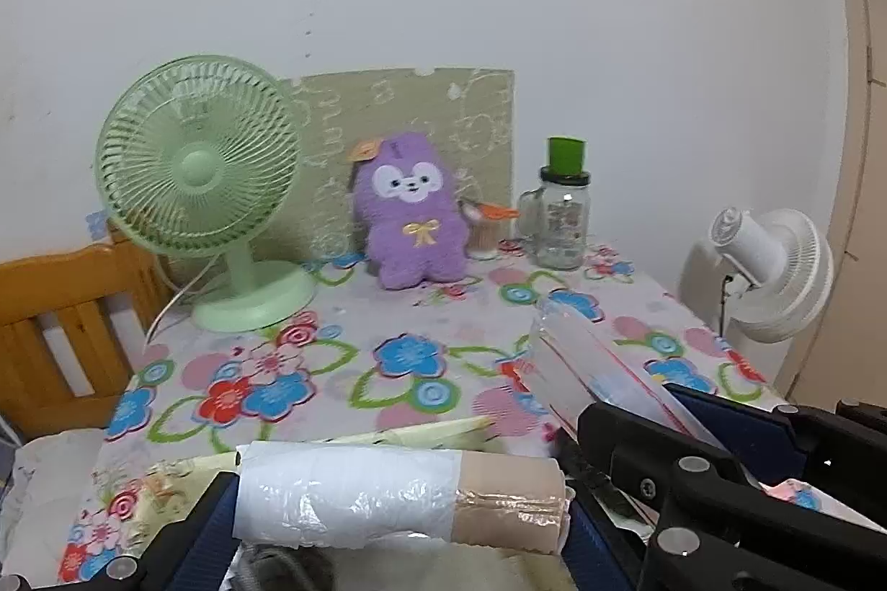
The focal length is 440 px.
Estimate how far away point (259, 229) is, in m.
0.455
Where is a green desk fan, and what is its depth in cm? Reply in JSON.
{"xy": [205, 181], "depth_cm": 36.9}
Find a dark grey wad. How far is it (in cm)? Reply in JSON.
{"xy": [284, 581], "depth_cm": 21.1}
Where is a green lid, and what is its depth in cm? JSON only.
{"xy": [566, 156], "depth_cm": 51.4}
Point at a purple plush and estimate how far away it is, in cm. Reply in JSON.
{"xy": [414, 217], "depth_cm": 54.3}
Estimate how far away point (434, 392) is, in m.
0.405
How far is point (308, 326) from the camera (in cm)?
51.5
